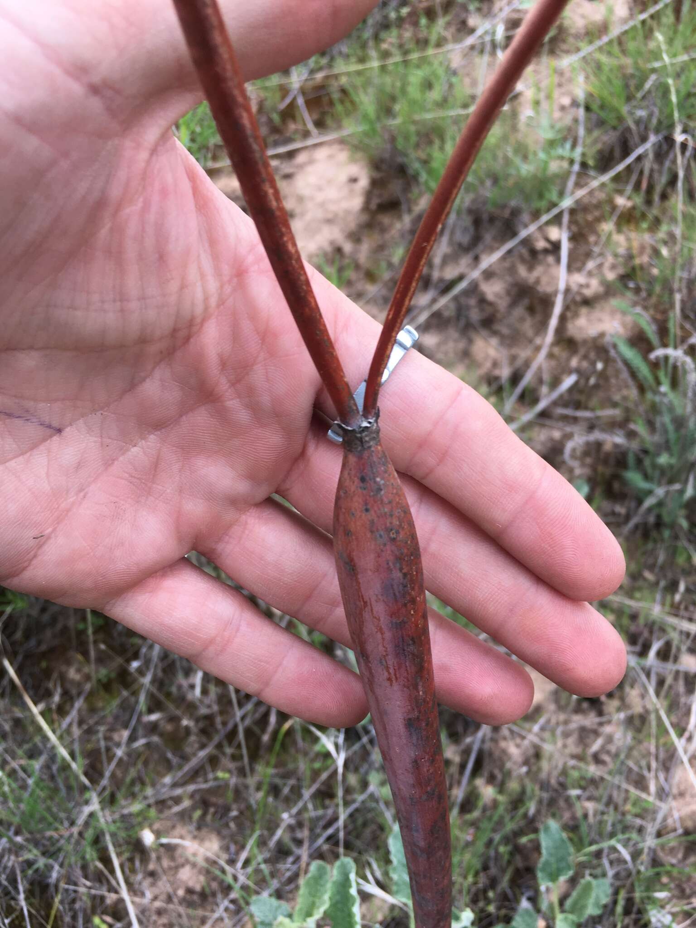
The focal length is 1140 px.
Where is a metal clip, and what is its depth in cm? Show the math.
Position in the image: (392, 363)
Edge pixels: (330, 440), (414, 329)
Apparent size = √((414 - 330)² + (440 - 329)²) = 139 px
Physical size ≈ 3.0 cm
Distance from the camera = focal length × physical size / apparent size = 1140 × 3.0 / 139 = 24.6 cm
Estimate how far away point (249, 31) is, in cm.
19.7
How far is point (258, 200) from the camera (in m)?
0.186
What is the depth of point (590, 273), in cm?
31.7
